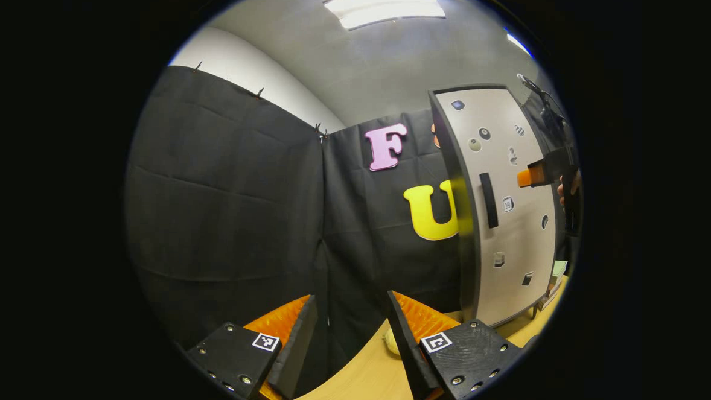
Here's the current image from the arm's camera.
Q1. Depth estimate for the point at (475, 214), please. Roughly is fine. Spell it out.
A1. Forty-two centimetres

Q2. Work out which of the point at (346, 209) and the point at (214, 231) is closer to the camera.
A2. The point at (214, 231)

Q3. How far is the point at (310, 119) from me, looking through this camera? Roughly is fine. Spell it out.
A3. Two hundred six centimetres

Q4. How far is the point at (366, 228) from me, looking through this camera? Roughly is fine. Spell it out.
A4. One hundred three centimetres

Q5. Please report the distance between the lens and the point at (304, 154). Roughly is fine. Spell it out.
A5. One hundred thirty centimetres

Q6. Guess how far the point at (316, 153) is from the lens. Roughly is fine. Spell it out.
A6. One hundred forty-three centimetres

